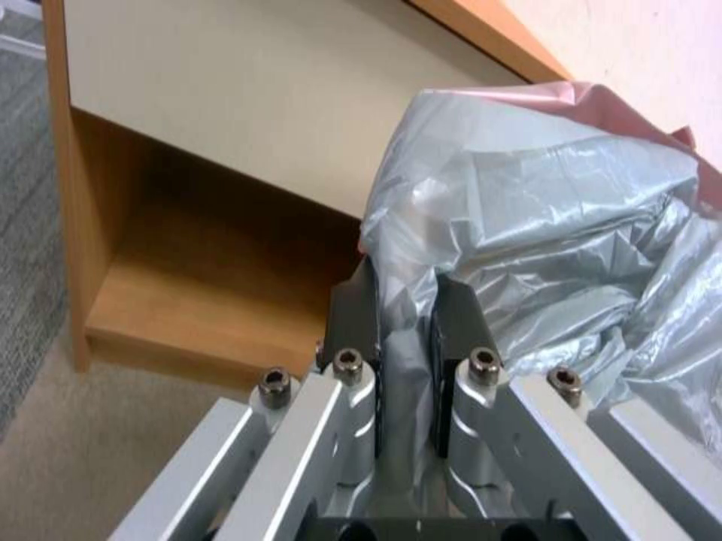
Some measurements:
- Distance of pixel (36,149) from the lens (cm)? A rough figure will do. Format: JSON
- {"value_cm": 58}
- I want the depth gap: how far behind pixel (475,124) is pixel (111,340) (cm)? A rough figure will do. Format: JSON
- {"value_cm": 29}
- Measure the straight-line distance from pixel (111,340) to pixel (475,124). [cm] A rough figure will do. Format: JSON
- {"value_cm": 44}
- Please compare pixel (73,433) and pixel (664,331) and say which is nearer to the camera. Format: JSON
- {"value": "pixel (664,331)"}
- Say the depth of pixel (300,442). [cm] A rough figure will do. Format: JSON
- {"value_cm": 7}
